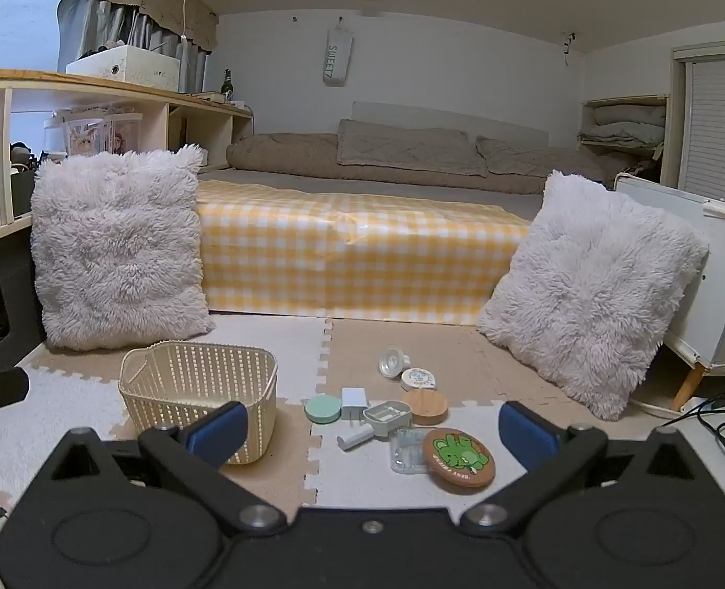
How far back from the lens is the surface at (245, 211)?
742 mm
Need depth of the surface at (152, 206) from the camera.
618 mm
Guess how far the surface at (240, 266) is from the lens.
770 mm
